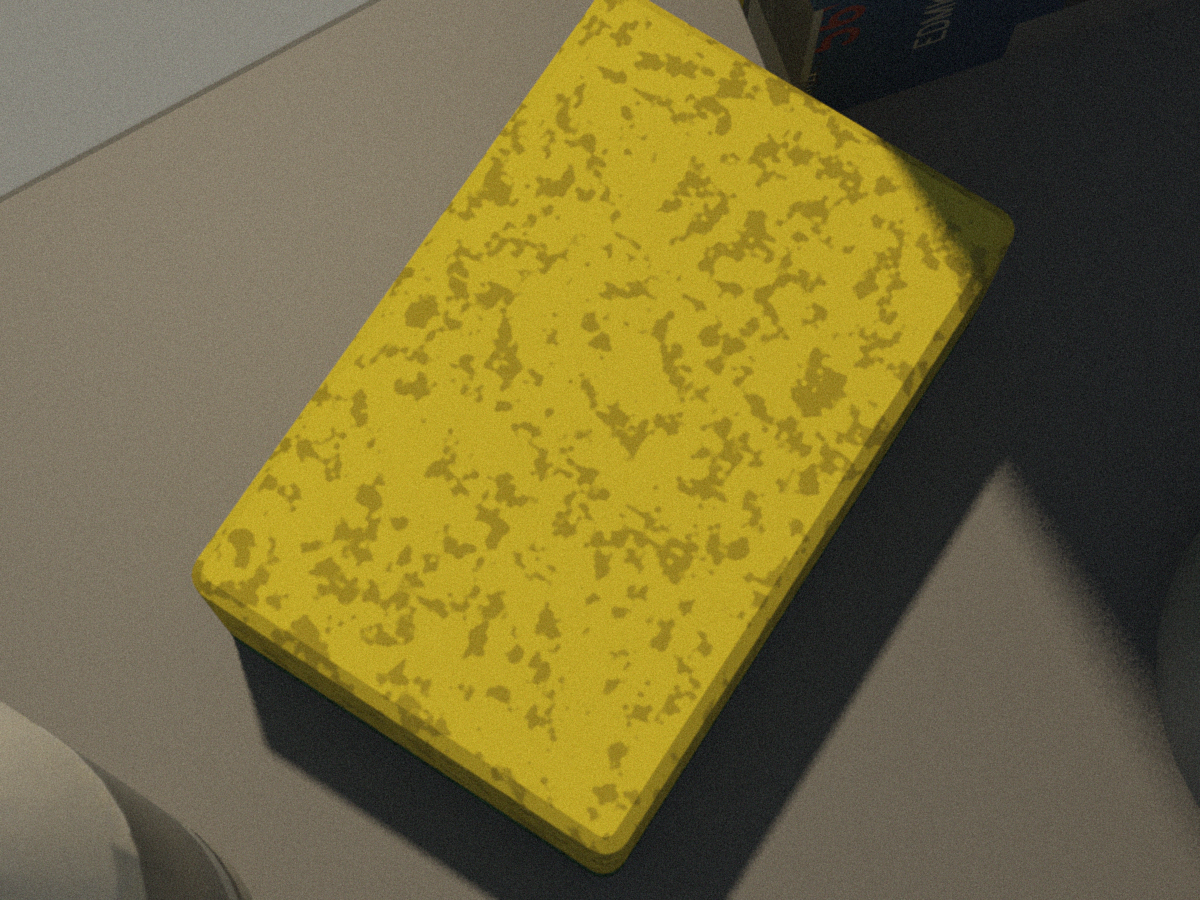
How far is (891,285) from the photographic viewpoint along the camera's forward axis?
1.109 feet

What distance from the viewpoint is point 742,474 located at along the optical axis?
1.085 feet

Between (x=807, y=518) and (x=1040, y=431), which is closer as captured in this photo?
(x=807, y=518)

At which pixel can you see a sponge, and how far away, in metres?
(604,427), 0.332 metres

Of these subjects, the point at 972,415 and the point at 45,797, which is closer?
the point at 45,797

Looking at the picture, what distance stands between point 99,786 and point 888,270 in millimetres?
142

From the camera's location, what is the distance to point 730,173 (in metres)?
0.343

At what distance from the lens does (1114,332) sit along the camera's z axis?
378 millimetres

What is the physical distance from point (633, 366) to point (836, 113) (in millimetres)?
50

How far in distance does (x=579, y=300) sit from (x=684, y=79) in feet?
0.123

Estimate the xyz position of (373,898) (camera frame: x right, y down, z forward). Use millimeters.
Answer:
(-34, 67, 353)

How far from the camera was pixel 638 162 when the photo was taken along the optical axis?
0.343 m

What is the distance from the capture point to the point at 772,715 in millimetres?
361

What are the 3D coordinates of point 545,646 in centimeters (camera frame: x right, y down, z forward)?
(-0.7, 2.7, 32.4)

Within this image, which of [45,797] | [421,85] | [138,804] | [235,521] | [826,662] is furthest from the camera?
[421,85]

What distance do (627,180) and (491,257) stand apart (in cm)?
2.3

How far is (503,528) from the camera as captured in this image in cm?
32.8

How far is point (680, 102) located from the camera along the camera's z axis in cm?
34.5
